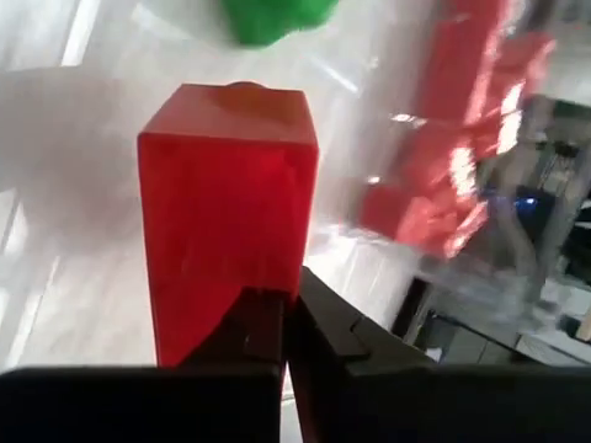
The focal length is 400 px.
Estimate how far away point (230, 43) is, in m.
0.183
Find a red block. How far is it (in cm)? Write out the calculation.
Position in the image: (228, 140)
Endpoints: (144, 227), (308, 218)
Size in the image = √((308 − 144)² + (227 − 218)²) = 164 px
Real size ≈ 3.7 cm
Depth = focal length × real size ÷ size in the image = 400 × 3.7 ÷ 164 = 9.0 cm
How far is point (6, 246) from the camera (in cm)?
15.5
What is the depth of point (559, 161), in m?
2.517
